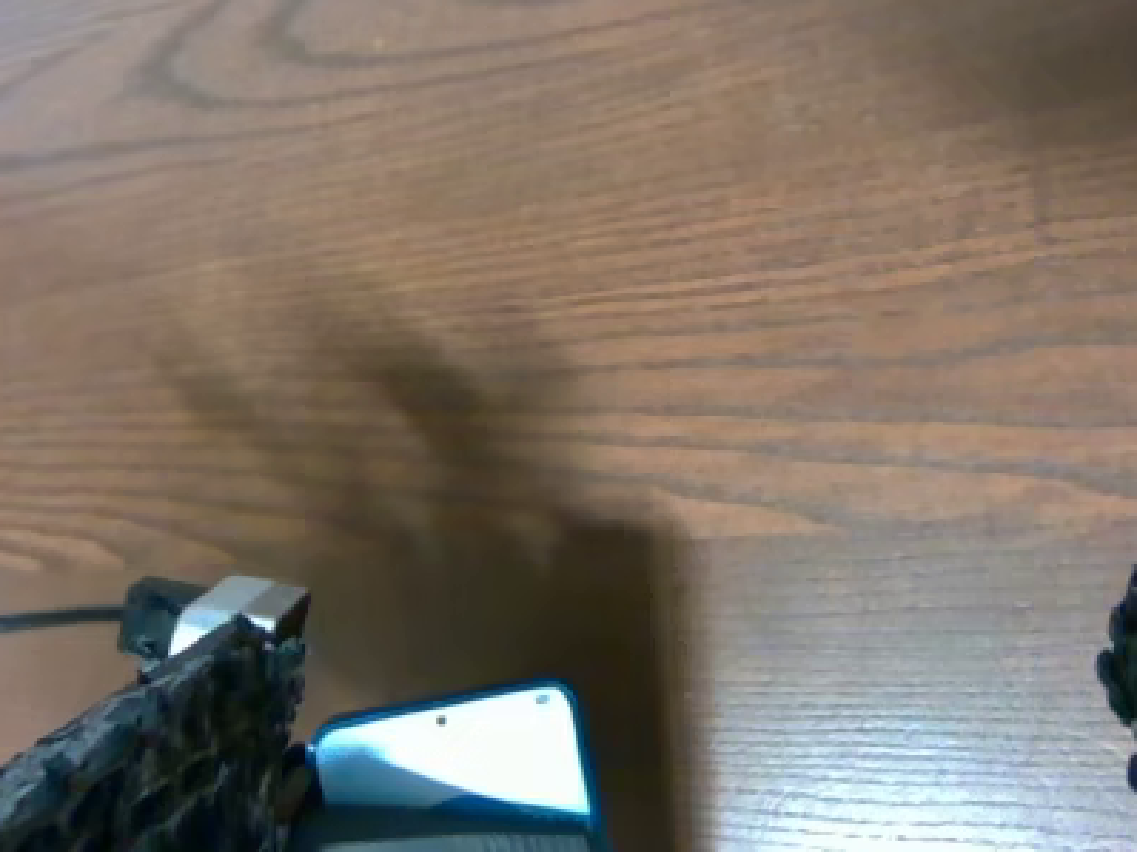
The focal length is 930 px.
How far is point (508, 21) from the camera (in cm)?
39.0
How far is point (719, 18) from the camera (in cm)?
34.9
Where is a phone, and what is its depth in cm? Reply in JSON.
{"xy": [457, 773], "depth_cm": 26.0}
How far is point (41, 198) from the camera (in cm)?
50.6
